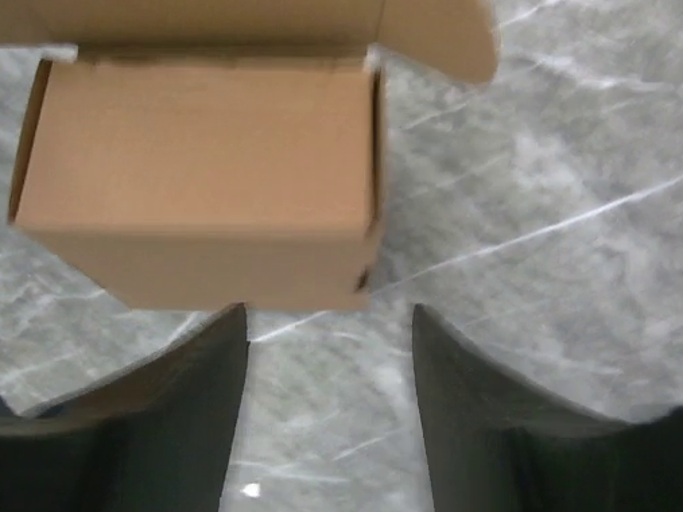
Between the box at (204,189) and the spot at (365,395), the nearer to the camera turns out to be the box at (204,189).
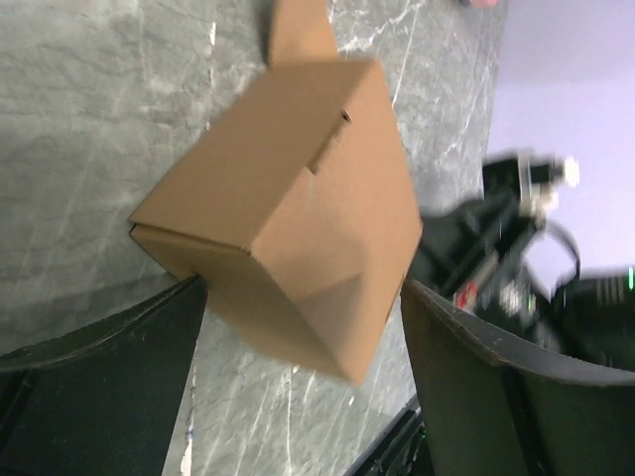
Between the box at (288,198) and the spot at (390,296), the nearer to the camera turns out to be the box at (288,198).
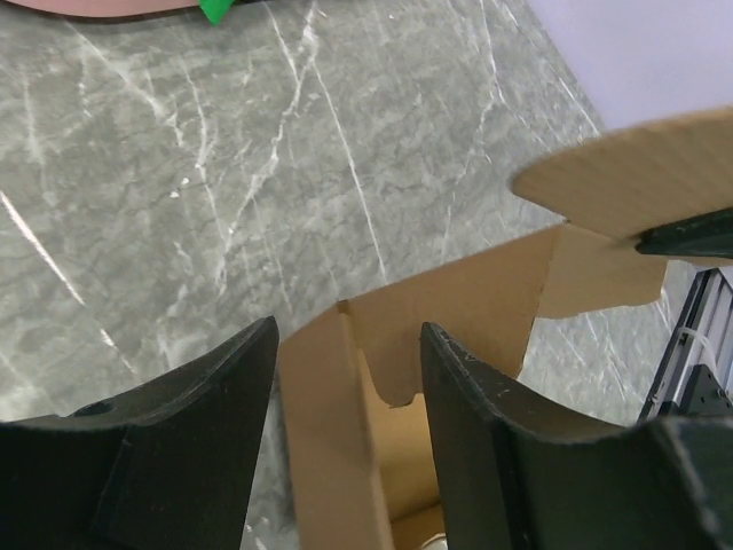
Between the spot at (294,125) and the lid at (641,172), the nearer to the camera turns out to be the lid at (641,172).
